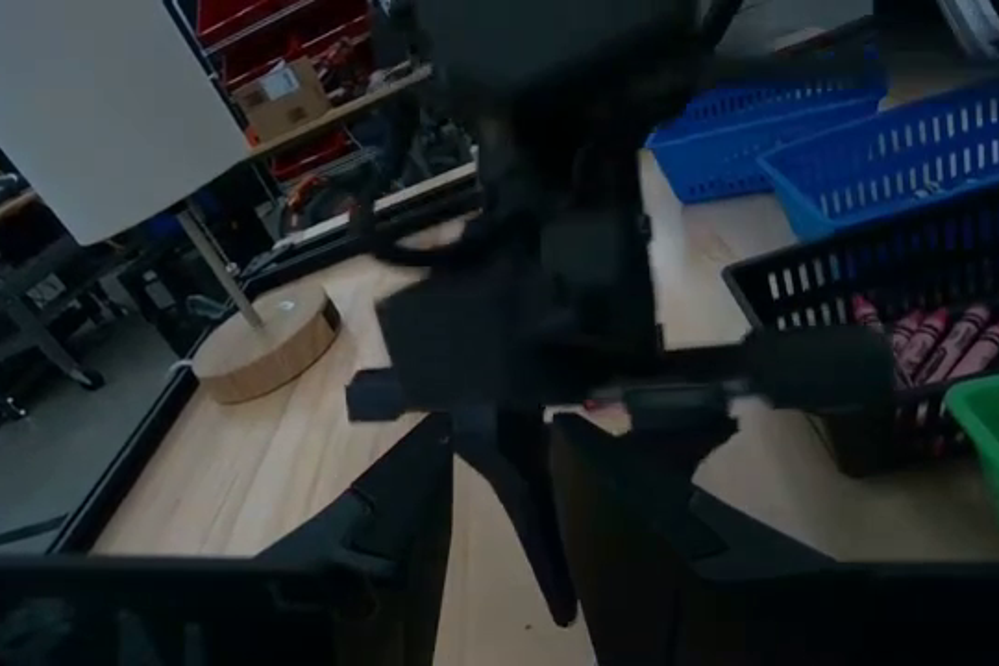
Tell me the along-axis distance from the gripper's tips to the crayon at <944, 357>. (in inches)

Moving straight along its axis, the tool tip reaches the level of the crayon at <944, 357> after 5.5 inches.

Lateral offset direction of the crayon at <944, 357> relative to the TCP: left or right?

Horizontally, the crayon at <944, 357> is offset from the gripper to the right.

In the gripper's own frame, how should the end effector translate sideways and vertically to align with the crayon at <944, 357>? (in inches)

The alignment correction needed for the crayon at <944, 357> in the end effector's frame is 7.8 inches right and 1.5 inches down.

